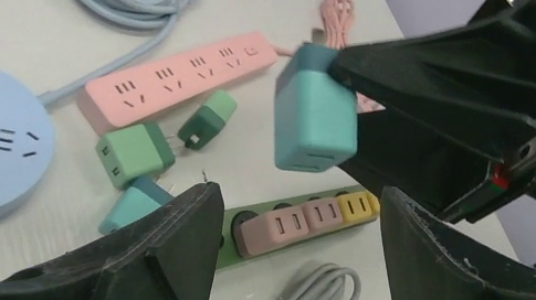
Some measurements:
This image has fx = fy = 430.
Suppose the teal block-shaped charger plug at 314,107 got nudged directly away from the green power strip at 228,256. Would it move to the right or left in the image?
right
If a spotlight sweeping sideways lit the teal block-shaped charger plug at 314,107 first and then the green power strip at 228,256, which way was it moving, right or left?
left
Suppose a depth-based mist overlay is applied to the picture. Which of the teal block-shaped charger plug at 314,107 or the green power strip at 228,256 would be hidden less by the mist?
the teal block-shaped charger plug
